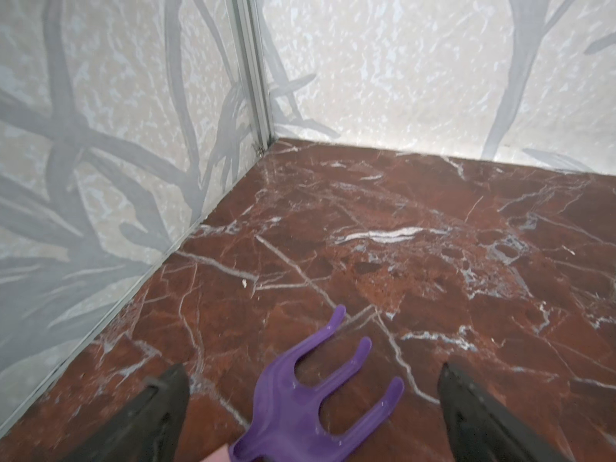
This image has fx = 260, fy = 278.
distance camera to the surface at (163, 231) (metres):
0.350
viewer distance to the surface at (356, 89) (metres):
0.416
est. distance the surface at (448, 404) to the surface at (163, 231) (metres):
0.361
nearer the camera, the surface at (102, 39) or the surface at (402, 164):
surface at (102, 39)
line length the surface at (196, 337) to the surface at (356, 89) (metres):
0.396
